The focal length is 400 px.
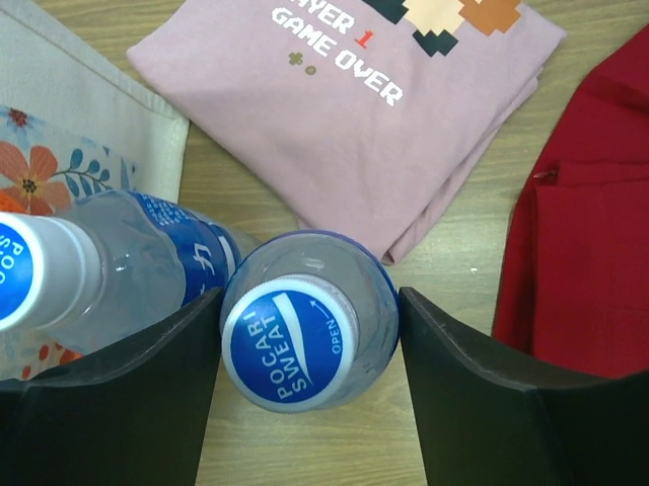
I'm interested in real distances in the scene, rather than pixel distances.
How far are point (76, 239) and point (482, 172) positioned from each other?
0.864 feet

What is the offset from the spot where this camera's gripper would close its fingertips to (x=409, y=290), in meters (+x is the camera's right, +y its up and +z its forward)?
(0.035, 0.004, -0.010)

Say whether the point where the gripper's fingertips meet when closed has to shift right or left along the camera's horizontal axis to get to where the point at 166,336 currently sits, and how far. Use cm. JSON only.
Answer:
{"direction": "left", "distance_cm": 3.4}

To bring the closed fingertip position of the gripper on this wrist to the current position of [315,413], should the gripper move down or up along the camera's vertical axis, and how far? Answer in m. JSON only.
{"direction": "down", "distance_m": 0.103}

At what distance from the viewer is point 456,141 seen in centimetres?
27.5

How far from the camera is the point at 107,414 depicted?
69 millimetres

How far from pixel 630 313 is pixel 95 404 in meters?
0.289

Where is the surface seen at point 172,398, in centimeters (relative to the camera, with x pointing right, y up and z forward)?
(-3.8, -3.8, 9.7)

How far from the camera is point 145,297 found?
12.7 centimetres

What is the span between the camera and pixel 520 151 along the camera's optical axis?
0.288 m

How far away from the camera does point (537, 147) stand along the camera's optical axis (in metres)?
0.288

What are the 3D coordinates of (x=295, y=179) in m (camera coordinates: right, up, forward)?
(-0.022, 0.046, 0.282)

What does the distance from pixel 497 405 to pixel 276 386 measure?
0.057 meters

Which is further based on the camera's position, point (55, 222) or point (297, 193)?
point (297, 193)

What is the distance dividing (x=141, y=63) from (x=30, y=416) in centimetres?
30.1

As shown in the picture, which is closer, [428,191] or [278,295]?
[278,295]

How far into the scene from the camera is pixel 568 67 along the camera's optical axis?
0.951 ft

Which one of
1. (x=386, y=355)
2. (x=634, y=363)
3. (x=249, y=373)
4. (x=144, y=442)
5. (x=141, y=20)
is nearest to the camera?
(x=144, y=442)

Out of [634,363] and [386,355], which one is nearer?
[386,355]

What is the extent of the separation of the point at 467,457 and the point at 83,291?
3.93 inches

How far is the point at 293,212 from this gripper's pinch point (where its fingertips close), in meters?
0.156

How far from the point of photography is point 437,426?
0.324 ft

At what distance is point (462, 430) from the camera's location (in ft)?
0.262

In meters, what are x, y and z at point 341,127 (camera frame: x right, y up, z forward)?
(0.010, 0.082, 0.277)

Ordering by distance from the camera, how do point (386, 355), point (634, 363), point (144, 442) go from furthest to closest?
point (634, 363) > point (386, 355) > point (144, 442)

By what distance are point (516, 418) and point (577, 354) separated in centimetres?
22.8

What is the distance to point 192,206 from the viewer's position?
0.999 feet
